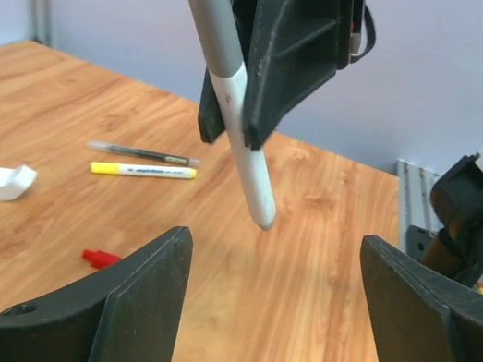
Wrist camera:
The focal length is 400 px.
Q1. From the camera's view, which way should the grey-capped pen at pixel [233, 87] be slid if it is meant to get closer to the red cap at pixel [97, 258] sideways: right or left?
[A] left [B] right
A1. A

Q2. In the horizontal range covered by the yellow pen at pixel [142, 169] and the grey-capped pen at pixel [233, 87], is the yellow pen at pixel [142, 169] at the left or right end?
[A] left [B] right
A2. A

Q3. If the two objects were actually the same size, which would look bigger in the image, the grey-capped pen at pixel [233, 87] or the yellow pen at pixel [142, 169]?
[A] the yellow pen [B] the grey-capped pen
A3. B

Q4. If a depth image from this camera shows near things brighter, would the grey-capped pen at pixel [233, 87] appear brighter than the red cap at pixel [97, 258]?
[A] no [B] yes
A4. B

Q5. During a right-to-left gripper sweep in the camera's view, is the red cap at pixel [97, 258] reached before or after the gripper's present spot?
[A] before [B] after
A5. B

